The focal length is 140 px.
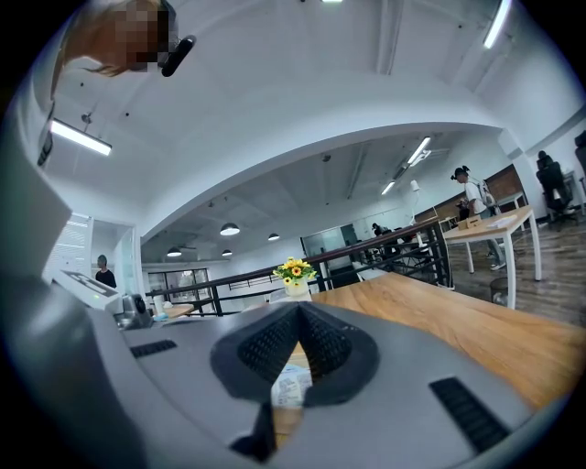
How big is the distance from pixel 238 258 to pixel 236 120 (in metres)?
6.25

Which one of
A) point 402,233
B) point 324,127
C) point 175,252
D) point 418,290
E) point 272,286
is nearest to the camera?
point 418,290

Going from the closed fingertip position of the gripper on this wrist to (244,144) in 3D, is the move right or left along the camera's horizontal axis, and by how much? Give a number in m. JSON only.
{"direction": "left", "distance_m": 0.695}

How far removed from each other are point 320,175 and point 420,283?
14.893ft

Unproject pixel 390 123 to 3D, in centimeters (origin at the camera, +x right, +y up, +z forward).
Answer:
(108.5, 129.3, 118.1)

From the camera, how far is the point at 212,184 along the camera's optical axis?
5.122 feet

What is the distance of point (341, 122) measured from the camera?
1.32 metres

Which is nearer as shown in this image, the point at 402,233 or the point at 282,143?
the point at 402,233

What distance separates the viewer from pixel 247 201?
4.70 m

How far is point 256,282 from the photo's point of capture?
7485 millimetres

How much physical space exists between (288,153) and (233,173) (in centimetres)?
70.9

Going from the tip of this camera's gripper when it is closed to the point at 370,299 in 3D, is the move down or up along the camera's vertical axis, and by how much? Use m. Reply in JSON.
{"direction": "down", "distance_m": 0.230}

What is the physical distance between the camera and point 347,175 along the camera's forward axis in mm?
4734

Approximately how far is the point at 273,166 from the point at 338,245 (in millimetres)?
5203

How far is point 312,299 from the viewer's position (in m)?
0.78

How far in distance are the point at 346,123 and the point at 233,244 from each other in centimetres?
698.1

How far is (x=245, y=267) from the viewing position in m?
6.66

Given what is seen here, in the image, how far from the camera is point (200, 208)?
4.10 meters

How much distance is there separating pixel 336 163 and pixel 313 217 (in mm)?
2871

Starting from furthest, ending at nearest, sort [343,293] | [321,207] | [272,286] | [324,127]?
[272,286] > [321,207] > [324,127] > [343,293]

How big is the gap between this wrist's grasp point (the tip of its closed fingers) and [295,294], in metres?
0.56

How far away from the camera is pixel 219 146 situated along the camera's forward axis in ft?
5.49

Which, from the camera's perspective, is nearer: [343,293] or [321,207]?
[343,293]

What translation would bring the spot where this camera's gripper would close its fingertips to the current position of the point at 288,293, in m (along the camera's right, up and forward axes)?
(-0.035, -0.233, 0.522)

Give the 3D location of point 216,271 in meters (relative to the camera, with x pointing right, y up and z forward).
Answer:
(-4.300, -2.013, 6.596)

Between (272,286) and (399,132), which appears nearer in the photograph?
(399,132)

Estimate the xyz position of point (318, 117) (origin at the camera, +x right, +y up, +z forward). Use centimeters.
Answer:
(25.0, 142.3, 140.0)
